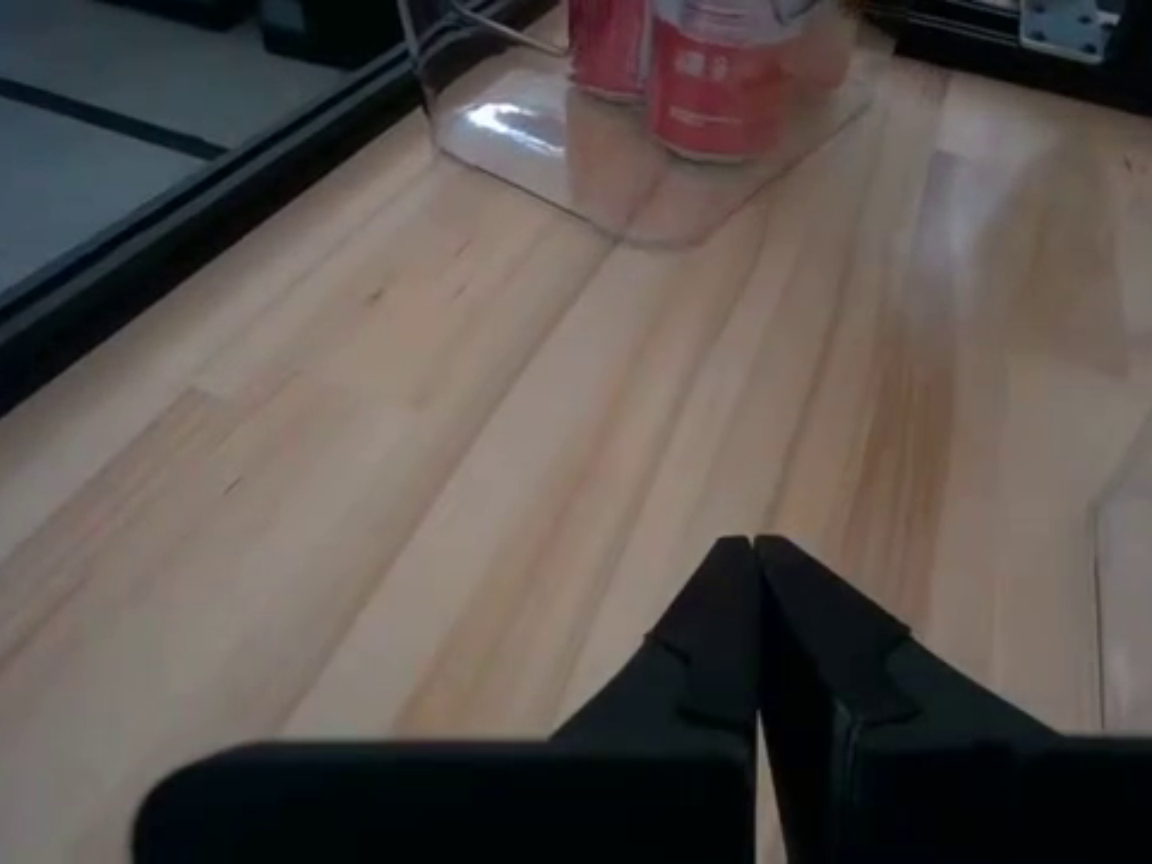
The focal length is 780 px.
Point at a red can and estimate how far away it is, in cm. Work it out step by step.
Location: (721, 80)
Edges: (648, 72), (788, 85)
Apparent size = √((788 - 648)² + (85 - 72)²) = 141 px
Physical size ≈ 7.0 cm
Distance from the camera = focal length · physical size / apparent size = 780 · 7.0 / 141 = 38.7 cm
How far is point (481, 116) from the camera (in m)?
0.382
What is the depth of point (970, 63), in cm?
48.1
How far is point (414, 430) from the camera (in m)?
0.247
